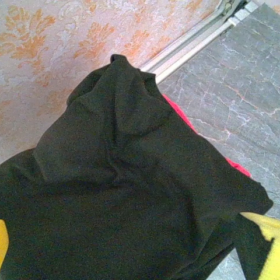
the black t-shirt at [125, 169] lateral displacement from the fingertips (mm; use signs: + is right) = +5
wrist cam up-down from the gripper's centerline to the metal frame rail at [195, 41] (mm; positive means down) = -55
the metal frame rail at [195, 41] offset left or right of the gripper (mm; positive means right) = +127
